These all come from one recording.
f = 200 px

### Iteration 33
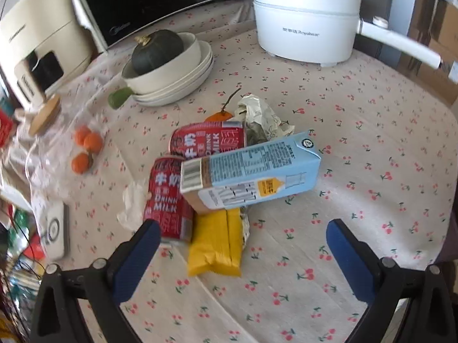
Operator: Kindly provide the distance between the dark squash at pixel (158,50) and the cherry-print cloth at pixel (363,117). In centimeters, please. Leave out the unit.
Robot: 34.0

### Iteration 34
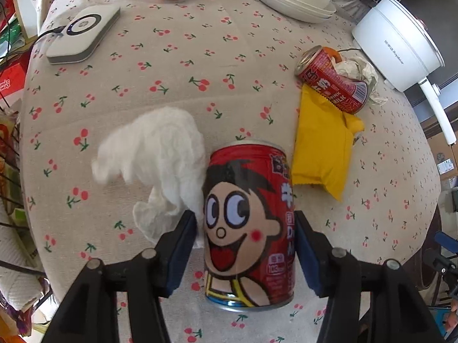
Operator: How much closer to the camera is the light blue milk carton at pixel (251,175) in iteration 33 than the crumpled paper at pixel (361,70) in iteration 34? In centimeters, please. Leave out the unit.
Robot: 7.1
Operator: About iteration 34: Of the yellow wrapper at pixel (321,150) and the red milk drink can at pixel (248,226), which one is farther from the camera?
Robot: yellow wrapper
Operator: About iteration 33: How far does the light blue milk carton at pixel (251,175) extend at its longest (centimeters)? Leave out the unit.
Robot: 11.7
